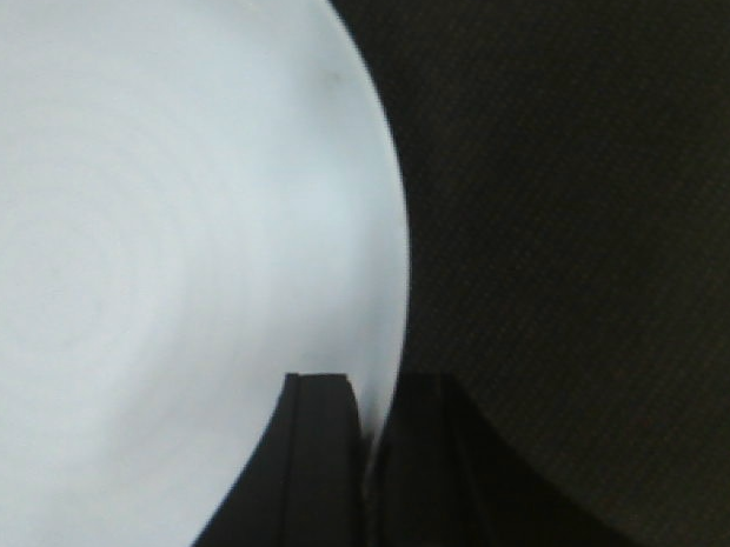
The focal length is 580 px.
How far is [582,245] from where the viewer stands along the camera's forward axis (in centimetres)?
13.5

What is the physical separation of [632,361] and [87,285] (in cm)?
12.9

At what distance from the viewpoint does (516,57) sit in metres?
0.134

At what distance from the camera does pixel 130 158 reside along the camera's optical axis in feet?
0.462

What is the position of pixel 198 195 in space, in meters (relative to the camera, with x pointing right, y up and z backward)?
(-0.040, 0.019, -0.140)

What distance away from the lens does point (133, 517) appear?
0.454 ft

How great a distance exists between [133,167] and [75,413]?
0.061 metres

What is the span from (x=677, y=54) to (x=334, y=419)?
0.110m

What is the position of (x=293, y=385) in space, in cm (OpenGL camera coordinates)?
(-1.3, -2.0, -10.4)

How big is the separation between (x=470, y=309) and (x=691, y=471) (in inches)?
2.36

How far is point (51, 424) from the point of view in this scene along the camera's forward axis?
0.475ft

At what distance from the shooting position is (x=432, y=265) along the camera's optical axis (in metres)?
0.132

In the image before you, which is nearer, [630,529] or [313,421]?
[313,421]

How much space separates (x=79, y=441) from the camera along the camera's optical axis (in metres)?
0.143

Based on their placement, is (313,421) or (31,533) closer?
(313,421)

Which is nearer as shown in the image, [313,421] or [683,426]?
[313,421]

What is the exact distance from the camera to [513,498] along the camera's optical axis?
0.236 feet

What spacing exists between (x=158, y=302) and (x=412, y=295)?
61mm

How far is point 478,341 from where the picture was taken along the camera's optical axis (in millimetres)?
134

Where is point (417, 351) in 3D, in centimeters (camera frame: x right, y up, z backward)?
(1.2, -1.8, -13.3)

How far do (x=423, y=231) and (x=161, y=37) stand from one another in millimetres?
76
